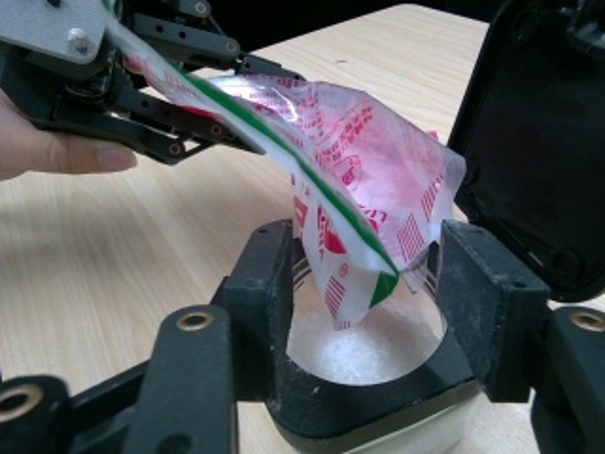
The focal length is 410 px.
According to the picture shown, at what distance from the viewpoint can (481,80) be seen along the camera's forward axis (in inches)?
5.17

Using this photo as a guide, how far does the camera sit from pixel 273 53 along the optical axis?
51.8 cm

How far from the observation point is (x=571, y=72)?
0.332 ft

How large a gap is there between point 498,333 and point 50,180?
385 mm

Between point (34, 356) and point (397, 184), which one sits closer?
point (397, 184)

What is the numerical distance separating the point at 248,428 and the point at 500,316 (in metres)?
0.151

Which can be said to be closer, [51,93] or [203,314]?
[203,314]

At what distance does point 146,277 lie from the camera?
0.871 ft

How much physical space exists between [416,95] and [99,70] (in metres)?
0.312

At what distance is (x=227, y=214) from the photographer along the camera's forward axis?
301 mm

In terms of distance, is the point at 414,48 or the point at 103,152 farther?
the point at 414,48

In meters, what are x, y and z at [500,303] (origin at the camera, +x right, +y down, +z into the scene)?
(0.035, 0.014, 0.070)

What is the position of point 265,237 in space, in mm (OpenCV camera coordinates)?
(-8, 2, 94)

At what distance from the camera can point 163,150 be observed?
203 mm

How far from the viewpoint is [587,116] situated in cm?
9.9

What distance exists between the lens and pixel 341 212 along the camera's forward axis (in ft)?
0.306

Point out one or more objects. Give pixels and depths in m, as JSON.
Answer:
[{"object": "container", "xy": [377, 413], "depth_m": 0.107}, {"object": "hinged black lid", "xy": [594, 142], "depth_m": 0.098}]

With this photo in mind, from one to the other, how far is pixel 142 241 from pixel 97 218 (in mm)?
51
